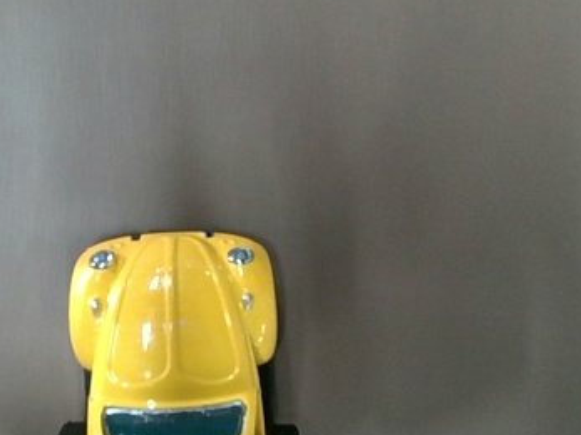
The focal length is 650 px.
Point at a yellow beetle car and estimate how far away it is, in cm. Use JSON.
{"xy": [171, 310], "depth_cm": 13.5}
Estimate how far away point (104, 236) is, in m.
0.159
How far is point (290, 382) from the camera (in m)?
0.163
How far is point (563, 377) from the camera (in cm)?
16.6
